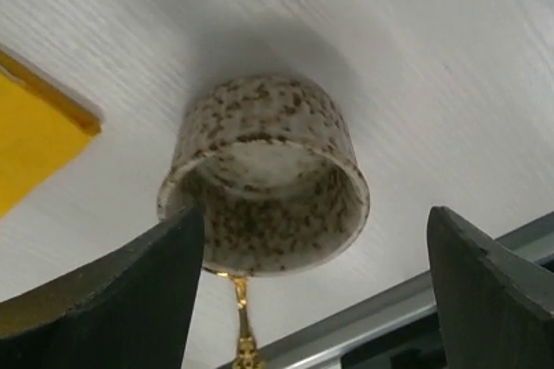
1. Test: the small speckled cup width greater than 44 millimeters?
Yep
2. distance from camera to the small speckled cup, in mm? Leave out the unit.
211
